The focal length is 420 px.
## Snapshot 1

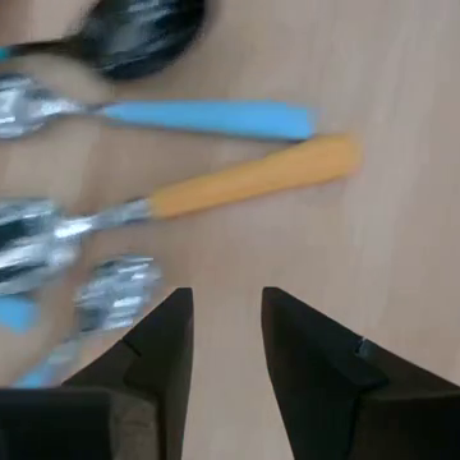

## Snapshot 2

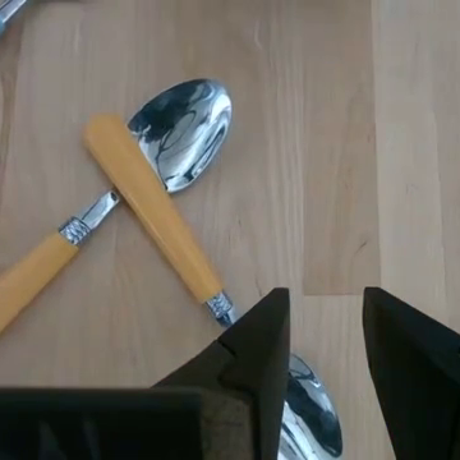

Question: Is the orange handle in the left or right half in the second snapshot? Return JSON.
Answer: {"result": "left"}

